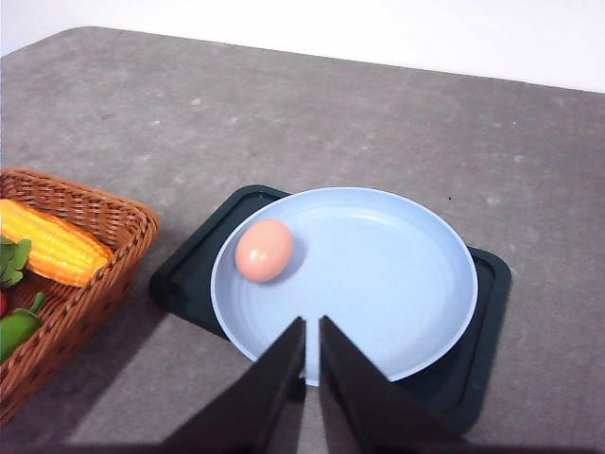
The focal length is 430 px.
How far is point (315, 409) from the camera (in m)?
0.282
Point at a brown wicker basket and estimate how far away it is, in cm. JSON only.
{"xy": [123, 222], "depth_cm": 34.9}
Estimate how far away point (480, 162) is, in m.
0.474
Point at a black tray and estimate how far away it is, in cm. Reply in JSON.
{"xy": [450, 387], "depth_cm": 28.4}
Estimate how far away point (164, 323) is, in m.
0.335
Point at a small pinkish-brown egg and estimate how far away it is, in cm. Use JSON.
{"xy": [263, 251], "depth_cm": 33.0}
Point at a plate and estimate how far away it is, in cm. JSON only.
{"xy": [379, 265], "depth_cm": 35.7}
